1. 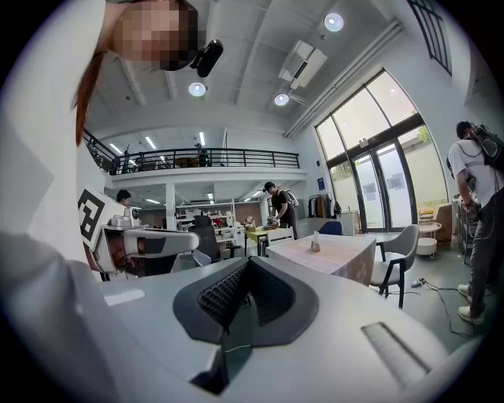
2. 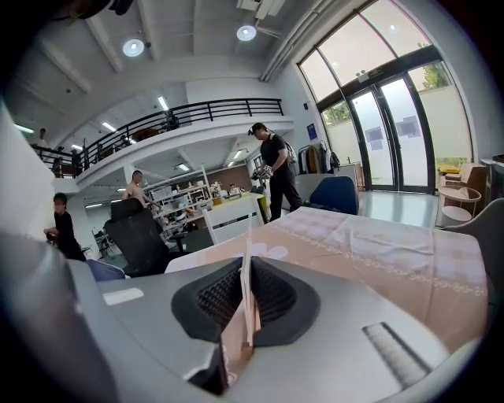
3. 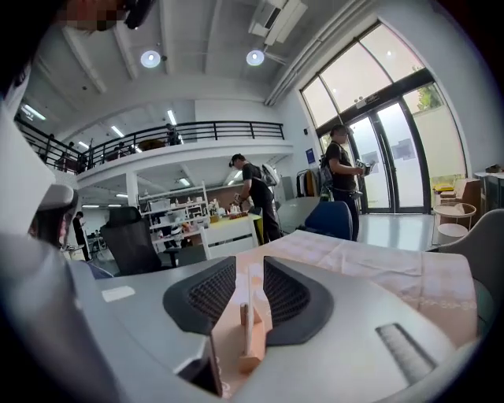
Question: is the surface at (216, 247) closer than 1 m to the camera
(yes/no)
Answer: Yes.

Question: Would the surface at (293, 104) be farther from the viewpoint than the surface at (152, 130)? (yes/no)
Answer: Yes.

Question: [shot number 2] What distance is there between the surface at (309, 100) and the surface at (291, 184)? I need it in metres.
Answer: 3.10 m.

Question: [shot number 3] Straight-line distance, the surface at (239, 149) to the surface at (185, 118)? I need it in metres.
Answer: 4.08 m.

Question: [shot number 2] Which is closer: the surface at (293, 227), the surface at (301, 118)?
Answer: The surface at (293, 227).

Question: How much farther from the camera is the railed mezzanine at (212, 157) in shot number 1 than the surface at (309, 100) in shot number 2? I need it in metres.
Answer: 1.58 m.

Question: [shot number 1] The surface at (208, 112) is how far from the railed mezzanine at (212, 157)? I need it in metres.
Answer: 2.18 m.

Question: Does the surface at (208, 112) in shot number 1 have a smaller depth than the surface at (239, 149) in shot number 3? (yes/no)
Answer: No.

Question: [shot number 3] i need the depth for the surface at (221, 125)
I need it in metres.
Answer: 3.57 m.

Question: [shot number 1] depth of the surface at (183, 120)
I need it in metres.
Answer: 4.00 m.

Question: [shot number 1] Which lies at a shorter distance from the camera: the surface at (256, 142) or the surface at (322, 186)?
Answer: The surface at (322, 186).

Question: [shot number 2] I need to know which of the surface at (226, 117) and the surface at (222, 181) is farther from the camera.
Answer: The surface at (222, 181).

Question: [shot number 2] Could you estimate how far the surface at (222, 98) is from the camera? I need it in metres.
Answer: 3.21 m.

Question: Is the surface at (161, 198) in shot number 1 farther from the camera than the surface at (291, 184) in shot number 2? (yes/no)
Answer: Yes.

